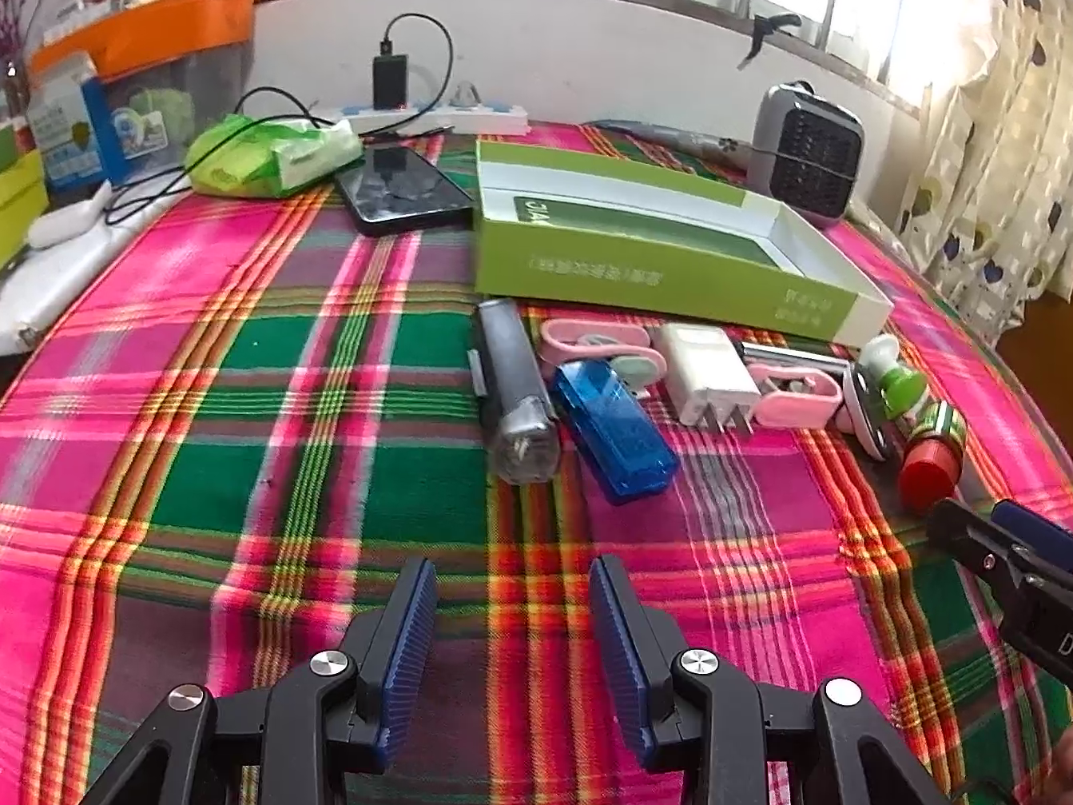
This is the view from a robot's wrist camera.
For the translucent blue USB meter at (629, 455), the width is 1.0 inches.
Measured from the camera, the closer of the translucent blue USB meter at (629, 455) and the green packet at (273, 159) is the translucent blue USB meter.
